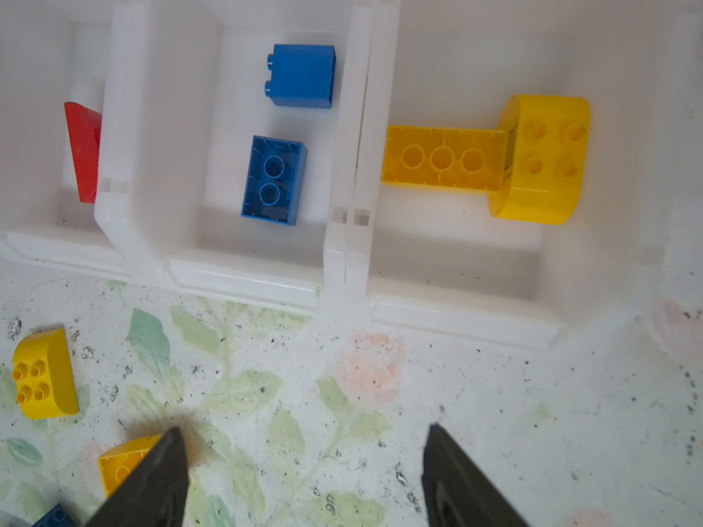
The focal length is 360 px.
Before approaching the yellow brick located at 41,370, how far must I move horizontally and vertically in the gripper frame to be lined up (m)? Left by 0.19 m and down by 0.11 m
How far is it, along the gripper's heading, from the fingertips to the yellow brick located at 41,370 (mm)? 137 mm
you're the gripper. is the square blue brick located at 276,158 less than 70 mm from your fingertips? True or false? False
